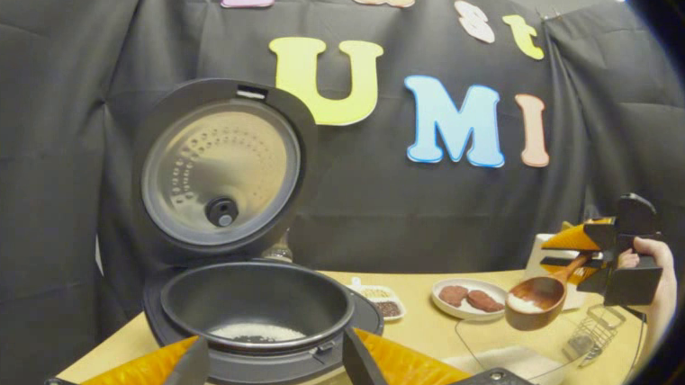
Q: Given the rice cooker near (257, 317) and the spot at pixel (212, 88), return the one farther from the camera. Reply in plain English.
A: Of the rice cooker near (257, 317) and the spot at pixel (212, 88), the one farther from the camera is the rice cooker near (257, 317).
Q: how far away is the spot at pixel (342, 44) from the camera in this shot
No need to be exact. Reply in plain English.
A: Along the camera's viewing axis, the spot at pixel (342, 44) is 33in out.
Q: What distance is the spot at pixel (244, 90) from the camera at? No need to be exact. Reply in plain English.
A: In this image, the depth of the spot at pixel (244, 90) is roughly 11in.
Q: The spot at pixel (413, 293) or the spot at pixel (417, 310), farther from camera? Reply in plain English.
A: Of the spot at pixel (413, 293) and the spot at pixel (417, 310), the more distant from the viewpoint is the spot at pixel (413, 293).
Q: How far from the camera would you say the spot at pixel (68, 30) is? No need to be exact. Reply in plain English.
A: The depth of the spot at pixel (68, 30) is 16in.
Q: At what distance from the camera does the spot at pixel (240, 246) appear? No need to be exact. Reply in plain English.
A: From where the picture was taken, the spot at pixel (240, 246) is about 16in away.
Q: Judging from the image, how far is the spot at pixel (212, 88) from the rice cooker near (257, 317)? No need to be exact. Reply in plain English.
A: The straight-line distance between the spot at pixel (212, 88) and the rice cooker near (257, 317) is 14in.
